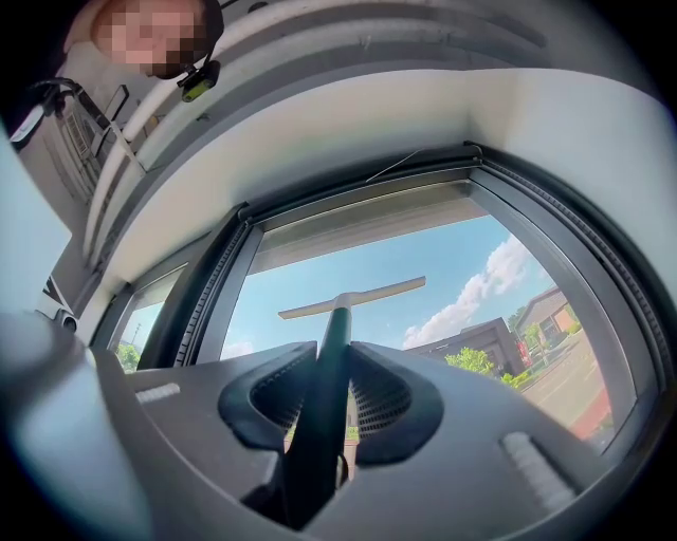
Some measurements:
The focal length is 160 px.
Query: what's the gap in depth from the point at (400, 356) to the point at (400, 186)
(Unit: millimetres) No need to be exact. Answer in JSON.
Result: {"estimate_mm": 340}
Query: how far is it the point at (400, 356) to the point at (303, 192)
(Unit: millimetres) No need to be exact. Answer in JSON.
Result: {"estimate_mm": 450}
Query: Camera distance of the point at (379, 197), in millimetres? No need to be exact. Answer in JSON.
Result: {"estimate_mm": 463}
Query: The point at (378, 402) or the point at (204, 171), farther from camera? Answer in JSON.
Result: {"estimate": "point at (204, 171)"}
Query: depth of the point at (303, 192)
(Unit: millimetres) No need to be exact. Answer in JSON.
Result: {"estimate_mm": 423}
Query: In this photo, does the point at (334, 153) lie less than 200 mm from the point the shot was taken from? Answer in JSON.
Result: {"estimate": false}
